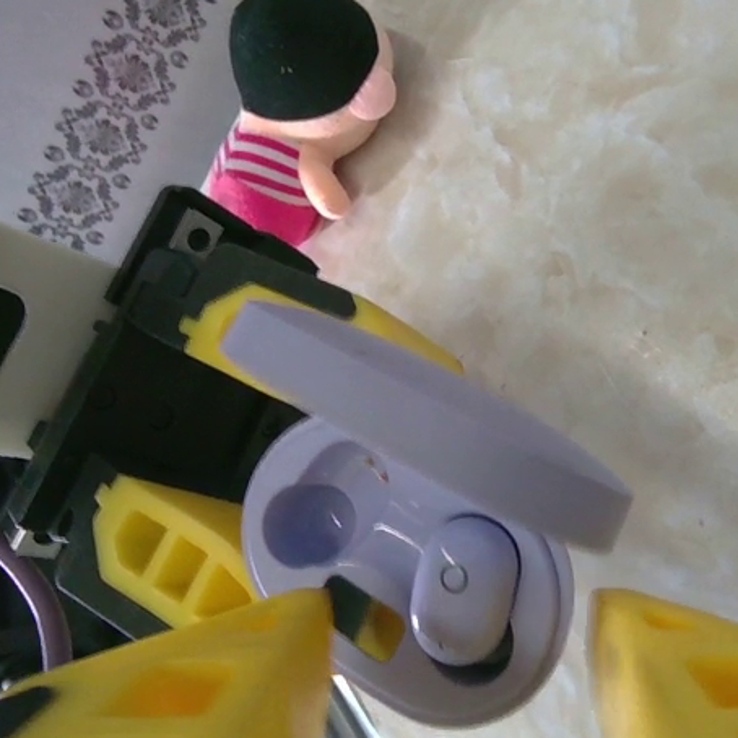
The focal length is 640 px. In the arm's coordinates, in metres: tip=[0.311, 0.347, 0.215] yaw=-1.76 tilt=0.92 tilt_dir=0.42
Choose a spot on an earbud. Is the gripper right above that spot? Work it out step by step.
Earbud: at (465, 594)
Where the gripper would land: (461, 620)
Offset right in the image ≈ 0.002 m
Offset up in the image ≈ 0.004 m
Image right, in the arm's axes = (cos(yaw), sin(yaw)) = (cos(-1.76), sin(-1.76)) = (-0.188, -0.982)
Image up, in the arm's axes = (-sin(yaw), cos(yaw)) = (0.982, -0.188)
Move = offset right × image right + offset up × image up = 0.002 × (-0.188, -0.982) + 0.004 × (0.982, -0.188) = (0.004, -0.003) m
Target = tip + move = (0.311, 0.347) + (0.004, -0.003) = (0.315, 0.344) m
Length of the move = √(0.004² + (-0.003)²) = 0.005 m
Lined up (within 0.02 m)? 0.005 < 0.02, so yes
